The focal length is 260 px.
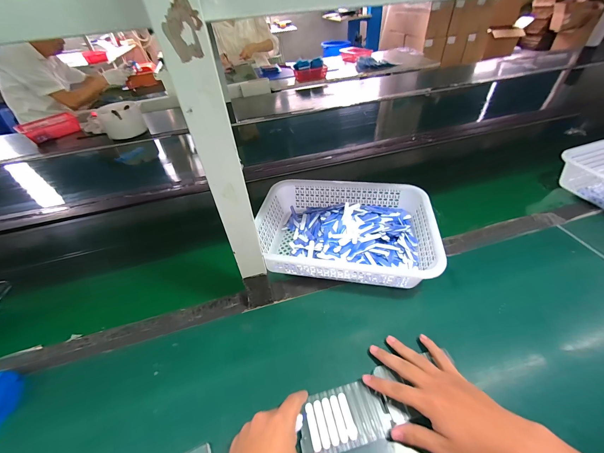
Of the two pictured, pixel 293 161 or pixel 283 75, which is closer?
pixel 293 161

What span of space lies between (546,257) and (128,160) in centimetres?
152.3

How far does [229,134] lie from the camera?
26.7 cm

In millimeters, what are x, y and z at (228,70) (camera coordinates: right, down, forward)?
(-531, -1135, 1862)

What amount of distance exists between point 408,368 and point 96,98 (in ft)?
7.363

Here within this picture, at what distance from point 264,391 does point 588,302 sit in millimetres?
588

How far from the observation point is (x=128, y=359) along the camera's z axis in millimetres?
424

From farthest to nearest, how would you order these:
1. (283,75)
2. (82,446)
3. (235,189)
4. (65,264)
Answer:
(283,75)
(65,264)
(82,446)
(235,189)

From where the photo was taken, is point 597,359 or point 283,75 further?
point 283,75

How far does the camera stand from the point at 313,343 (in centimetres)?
43.4

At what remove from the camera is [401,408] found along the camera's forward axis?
34.6cm

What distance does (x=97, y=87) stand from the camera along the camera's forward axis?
1687 millimetres

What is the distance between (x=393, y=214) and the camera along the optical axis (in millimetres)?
603

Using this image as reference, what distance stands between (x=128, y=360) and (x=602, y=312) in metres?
0.810

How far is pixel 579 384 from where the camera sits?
402 mm

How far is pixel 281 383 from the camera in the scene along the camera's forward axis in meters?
0.399

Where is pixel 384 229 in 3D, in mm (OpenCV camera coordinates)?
(183, 6, 570)

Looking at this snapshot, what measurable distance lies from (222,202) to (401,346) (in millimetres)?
342

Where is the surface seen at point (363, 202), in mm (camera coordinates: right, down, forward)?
(152, -59, 634)

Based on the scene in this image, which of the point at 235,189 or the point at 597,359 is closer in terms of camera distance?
the point at 235,189

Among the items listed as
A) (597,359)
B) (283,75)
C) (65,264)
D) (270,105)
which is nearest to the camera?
(597,359)

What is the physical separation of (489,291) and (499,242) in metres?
0.135

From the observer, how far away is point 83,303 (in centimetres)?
77.6
